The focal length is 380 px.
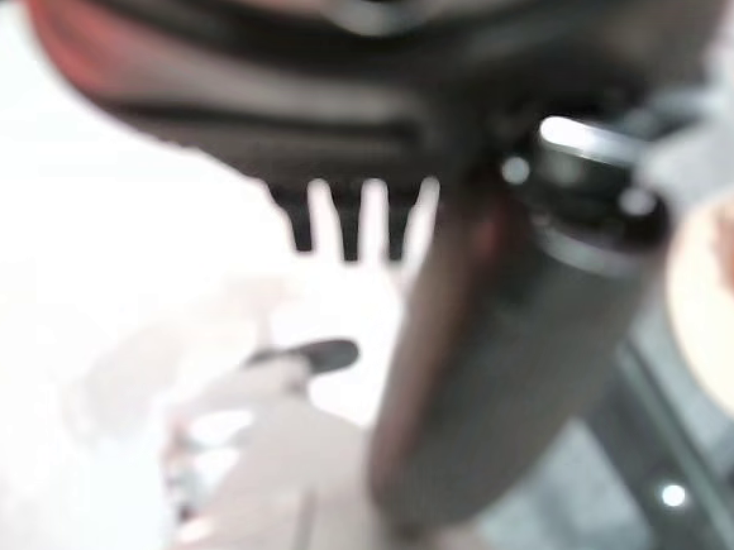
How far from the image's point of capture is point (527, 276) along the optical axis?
0.215 ft

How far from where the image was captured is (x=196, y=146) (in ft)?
0.249

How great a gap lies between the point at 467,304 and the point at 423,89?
4.0 cm

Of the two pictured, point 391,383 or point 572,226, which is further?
point 391,383

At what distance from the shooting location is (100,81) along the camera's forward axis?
0.207 ft

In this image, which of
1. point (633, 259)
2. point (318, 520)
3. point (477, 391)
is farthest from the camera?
point (318, 520)

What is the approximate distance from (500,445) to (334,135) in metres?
0.087

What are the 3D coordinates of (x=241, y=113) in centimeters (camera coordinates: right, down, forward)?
(-2.0, -2.6, 6.4)

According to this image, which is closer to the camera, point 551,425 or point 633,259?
point 633,259

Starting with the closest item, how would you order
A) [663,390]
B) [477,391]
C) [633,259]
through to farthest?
1. [633,259]
2. [477,391]
3. [663,390]

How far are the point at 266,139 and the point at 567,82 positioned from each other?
4.9 centimetres

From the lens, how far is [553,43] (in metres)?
0.051

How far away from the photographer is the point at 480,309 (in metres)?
0.074

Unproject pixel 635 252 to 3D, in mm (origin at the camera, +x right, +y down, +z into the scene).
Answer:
(43, -4, 61)

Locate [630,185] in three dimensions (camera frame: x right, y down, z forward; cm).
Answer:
(4.3, -1.5, 6.3)

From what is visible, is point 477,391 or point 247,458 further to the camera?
point 247,458

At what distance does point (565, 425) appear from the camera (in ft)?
0.302

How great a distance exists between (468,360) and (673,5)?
0.207 feet

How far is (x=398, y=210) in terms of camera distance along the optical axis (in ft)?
0.366

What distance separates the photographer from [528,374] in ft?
0.261

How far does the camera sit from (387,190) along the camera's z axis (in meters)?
0.097

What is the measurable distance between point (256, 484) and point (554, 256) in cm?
17.2
